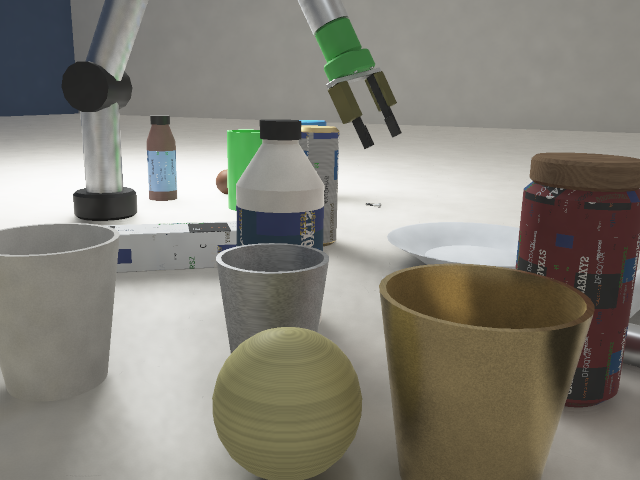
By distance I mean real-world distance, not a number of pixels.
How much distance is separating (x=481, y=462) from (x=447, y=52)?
10.994 feet

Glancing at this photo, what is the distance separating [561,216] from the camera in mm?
317

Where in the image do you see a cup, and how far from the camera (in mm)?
[477,373], 223 mm

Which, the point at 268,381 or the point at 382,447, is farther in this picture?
the point at 382,447

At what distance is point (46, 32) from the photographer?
3747 millimetres

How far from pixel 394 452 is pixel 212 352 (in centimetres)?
15.6

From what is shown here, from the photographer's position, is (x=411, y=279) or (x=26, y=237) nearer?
(x=411, y=279)

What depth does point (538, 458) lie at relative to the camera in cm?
24.5

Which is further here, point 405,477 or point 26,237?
point 26,237

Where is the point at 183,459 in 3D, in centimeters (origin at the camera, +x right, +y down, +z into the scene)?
(-6.5, 10.5, 28.6)

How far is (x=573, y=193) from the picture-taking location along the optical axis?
12.37 inches

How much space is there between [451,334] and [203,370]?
0.667 feet

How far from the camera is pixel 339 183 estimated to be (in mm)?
1170

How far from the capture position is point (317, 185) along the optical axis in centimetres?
42.6

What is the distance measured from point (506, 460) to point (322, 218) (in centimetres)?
23.7

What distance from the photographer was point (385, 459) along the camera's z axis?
0.289 m

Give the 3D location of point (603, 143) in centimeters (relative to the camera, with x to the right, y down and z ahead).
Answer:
(112.0, -38.1, 236.6)

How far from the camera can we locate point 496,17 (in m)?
3.215
